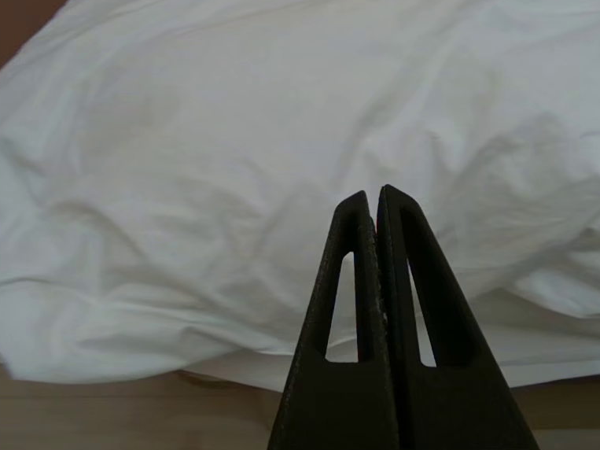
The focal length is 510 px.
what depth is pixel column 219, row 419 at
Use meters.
I'd say 0.82 m.

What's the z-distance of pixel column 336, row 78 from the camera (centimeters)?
Depth: 37 cm.

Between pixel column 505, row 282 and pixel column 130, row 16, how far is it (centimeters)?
They're about 39 cm apart.

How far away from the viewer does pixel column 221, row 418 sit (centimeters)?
Close to 82 cm.

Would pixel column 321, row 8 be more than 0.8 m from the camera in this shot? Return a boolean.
false

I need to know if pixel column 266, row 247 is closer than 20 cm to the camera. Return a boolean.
false

